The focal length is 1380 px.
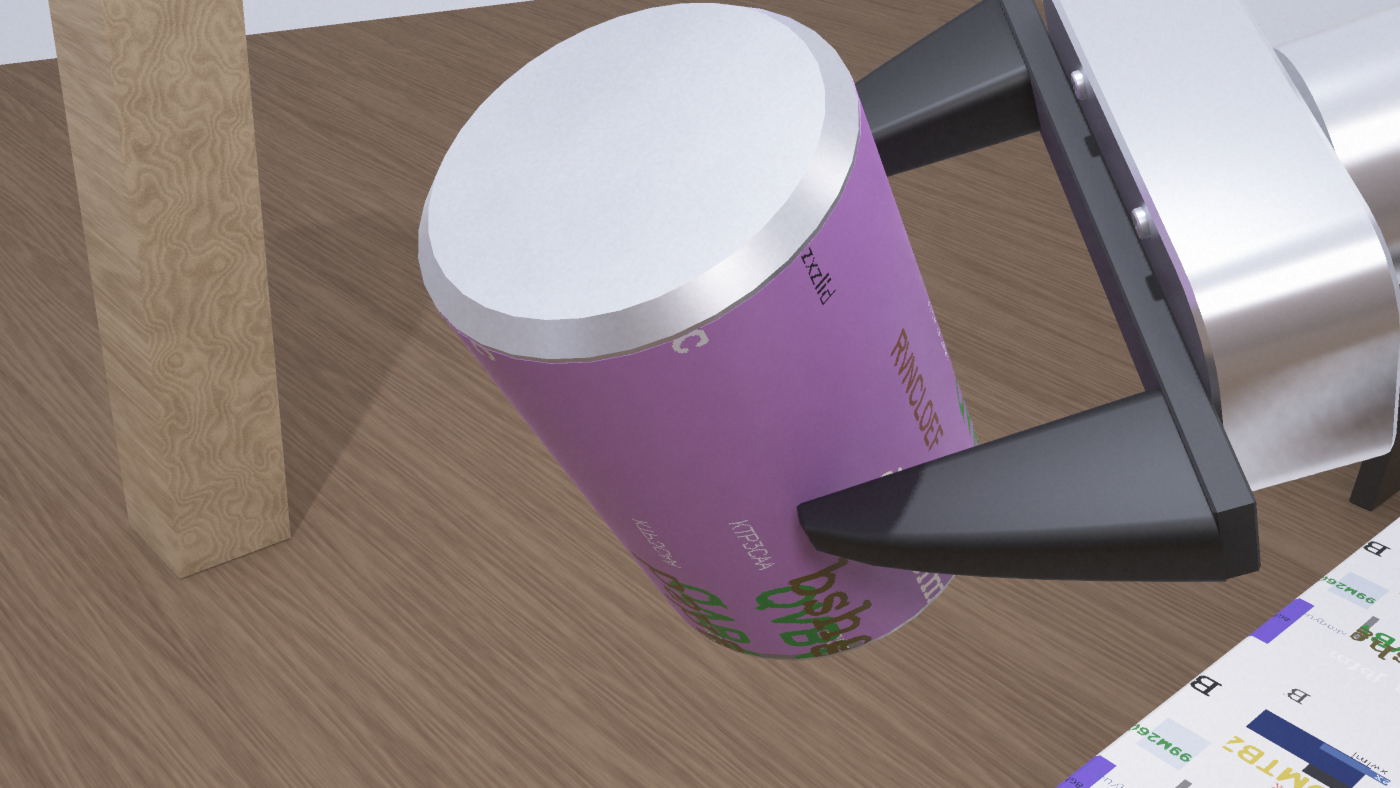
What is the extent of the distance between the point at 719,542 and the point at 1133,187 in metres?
0.09

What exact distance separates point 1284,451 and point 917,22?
5235 mm

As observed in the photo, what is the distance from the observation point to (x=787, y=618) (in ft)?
0.84

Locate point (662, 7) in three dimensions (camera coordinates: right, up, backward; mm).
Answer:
(-6, 64, -230)

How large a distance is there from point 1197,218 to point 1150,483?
39mm

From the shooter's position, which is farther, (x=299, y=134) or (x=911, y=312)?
(x=299, y=134)

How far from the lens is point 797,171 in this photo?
196mm

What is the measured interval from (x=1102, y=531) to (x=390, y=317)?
253.0 centimetres

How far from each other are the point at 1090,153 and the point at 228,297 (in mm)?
1657

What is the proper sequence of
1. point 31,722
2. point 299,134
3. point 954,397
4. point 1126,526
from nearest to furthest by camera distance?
1. point 1126,526
2. point 954,397
3. point 31,722
4. point 299,134

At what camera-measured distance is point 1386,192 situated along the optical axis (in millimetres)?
211

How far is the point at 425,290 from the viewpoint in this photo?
276.0 centimetres

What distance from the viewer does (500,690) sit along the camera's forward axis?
5.627ft

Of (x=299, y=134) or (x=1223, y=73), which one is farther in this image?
(x=299, y=134)

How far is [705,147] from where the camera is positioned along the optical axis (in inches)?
8.10

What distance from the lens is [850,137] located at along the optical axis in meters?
0.20

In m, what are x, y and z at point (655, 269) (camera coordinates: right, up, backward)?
(-0.006, 0.018, -0.194)

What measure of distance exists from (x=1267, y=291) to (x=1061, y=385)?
2448 millimetres

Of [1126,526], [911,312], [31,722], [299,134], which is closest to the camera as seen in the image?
[1126,526]

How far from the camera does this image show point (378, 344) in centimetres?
253.5

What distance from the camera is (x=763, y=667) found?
1787 mm

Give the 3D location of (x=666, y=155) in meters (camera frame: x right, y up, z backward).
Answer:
(-0.005, 0.036, -0.208)
